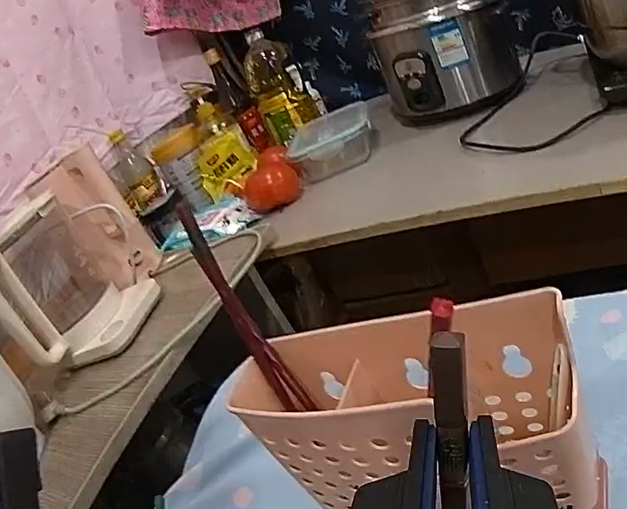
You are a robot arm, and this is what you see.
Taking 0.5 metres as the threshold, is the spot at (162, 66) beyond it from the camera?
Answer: yes
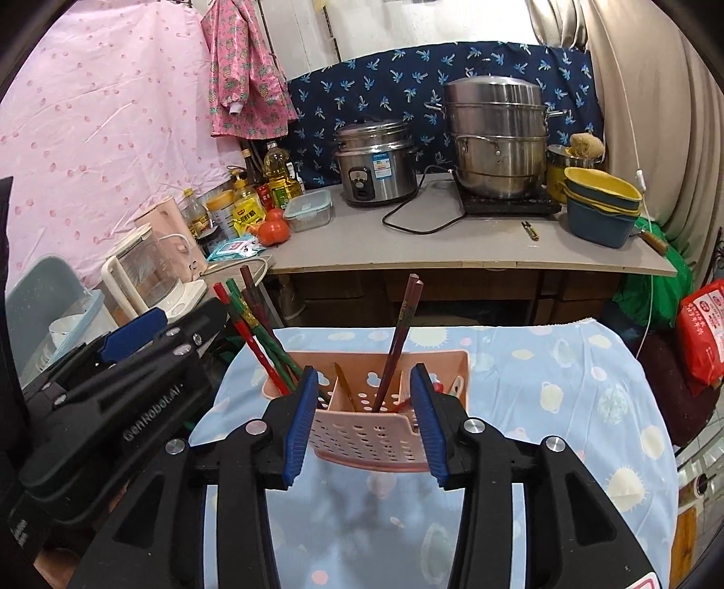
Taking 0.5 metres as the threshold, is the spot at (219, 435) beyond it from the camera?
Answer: no
